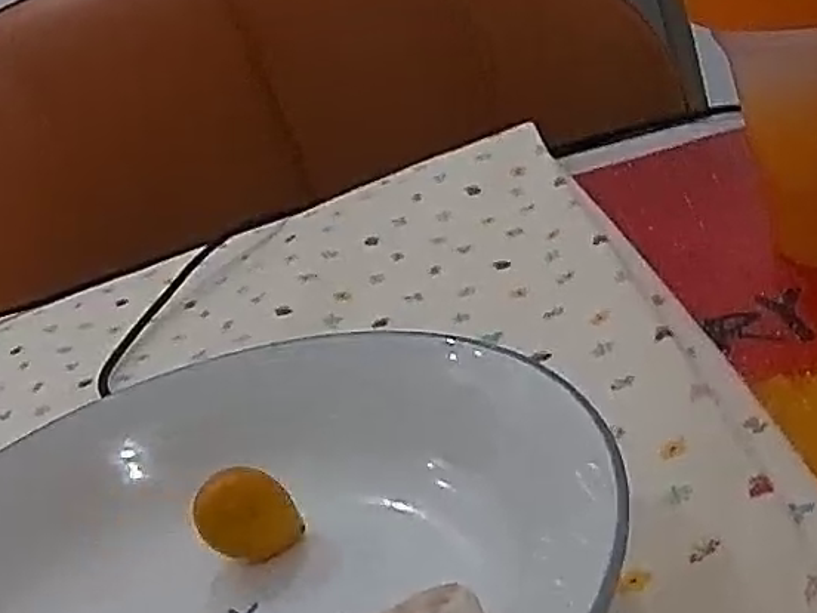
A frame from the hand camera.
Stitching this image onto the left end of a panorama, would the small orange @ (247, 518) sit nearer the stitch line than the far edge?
No
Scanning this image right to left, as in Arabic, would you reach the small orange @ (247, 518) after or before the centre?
After
